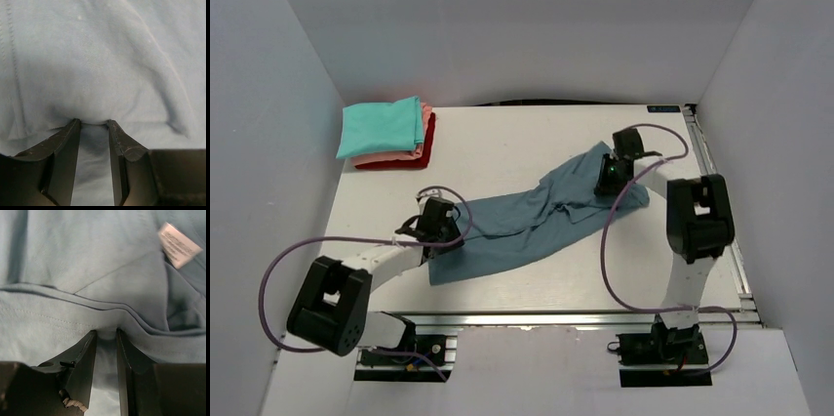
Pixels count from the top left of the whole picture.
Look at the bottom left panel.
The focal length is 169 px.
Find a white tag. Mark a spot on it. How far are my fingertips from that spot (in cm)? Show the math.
Where the fingertips would meet: pixel (106, 334), depth ≈ 14.9 cm
White tag: pixel (178, 244), depth ≈ 10.8 cm
Ahead = object depth - fingertip depth = 10.8 - 14.9 = -4.1 cm
Right of the fingertips ≈ 4.8 cm
Down from the fingertips ≈ -6.2 cm
Straight-line distance = √(ahead² + right² + down²) = √((-4.1)² + 4.8² + (-6.2)²) = 8.8 cm
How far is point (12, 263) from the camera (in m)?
0.140
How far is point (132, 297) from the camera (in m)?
0.127
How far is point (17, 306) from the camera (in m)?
0.147
